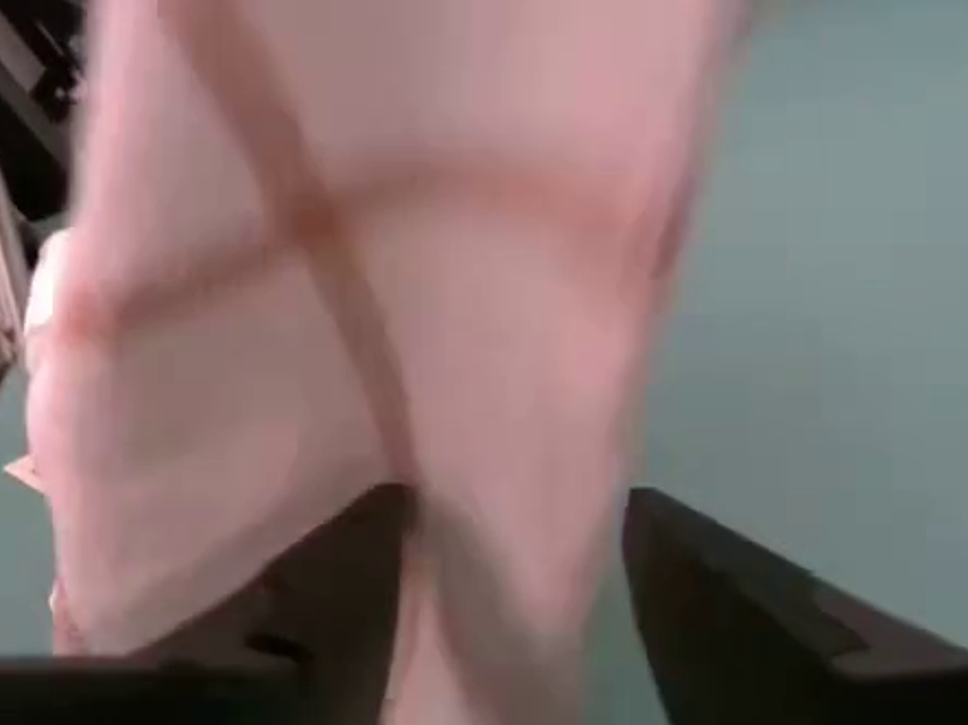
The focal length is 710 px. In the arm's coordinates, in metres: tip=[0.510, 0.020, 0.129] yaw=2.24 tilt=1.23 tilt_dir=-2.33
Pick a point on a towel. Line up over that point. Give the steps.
Towel: at (459, 328)
Where the gripper would land: (510, 516)
Offset right in the image ≈ 0.000 m
Offset up in the image ≈ 0.016 m
Image right, in the arm's axes = (cos(yaw), sin(yaw)) = (cos(2.24), sin(2.24)) = (-0.620, 0.784)
Image up, in the arm's axes = (-sin(yaw), cos(yaw)) = (-0.784, -0.620)
Move = offset right × image right + offset up × image up = 0.000 × (-0.620, 0.784) + 0.016 × (-0.784, -0.620) = (-0.013, -0.010) m
Goal = tip + move = (0.510, 0.020) + (-0.013, -0.010) = (0.497, 0.010) m
Distance to move = √((-0.013)² + (-0.010)²) = 0.016 m
Already lined up (within 0.02 m)? 0.016 < 0.02, so yes
